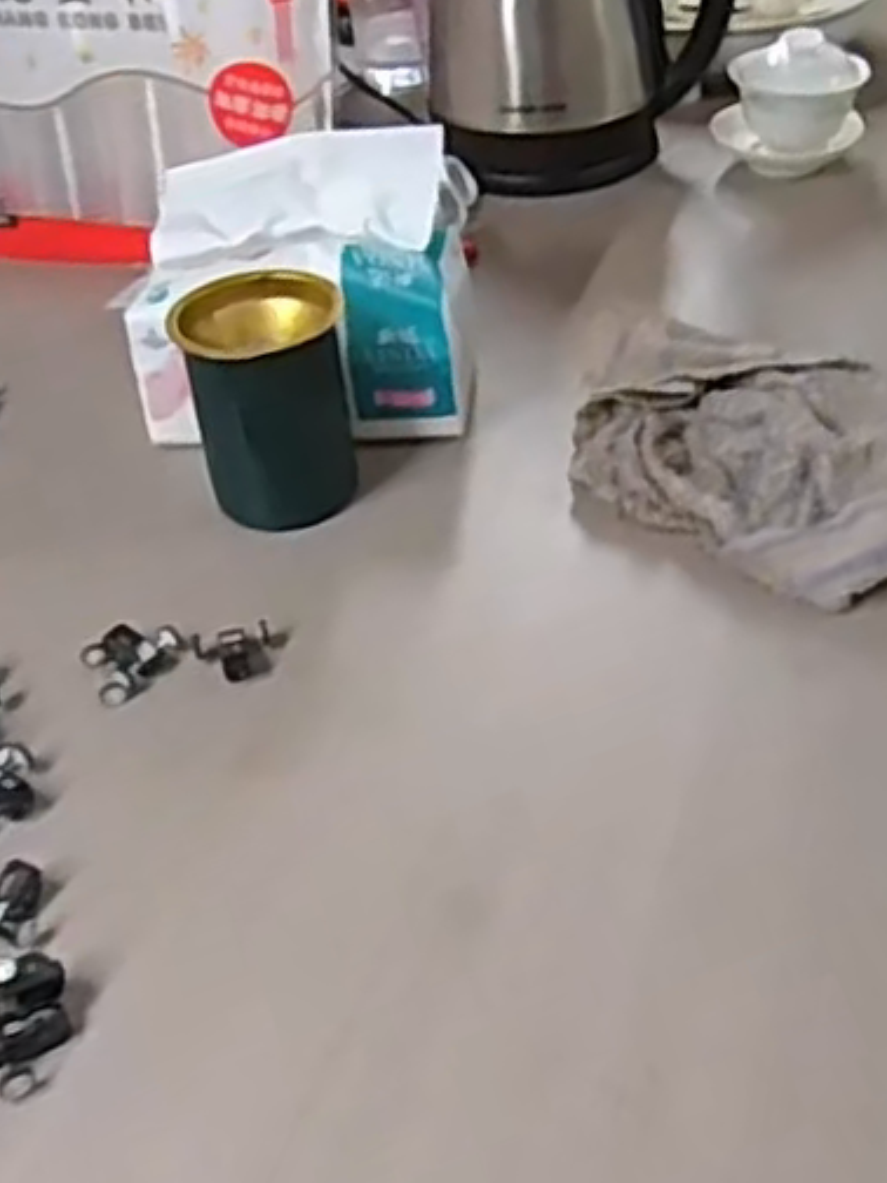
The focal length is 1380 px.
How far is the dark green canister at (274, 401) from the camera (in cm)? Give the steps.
Opposite edges: (269, 269), (267, 532)
Actual span ≈ 12.4 cm
Span in pixels = sqrt((269 - 267)^2 + (532 - 269)^2) = 263 px
Distance from the camera = focal length * actual span / span in pixels = 1380 * 12.4 / 263 = 65.1 cm
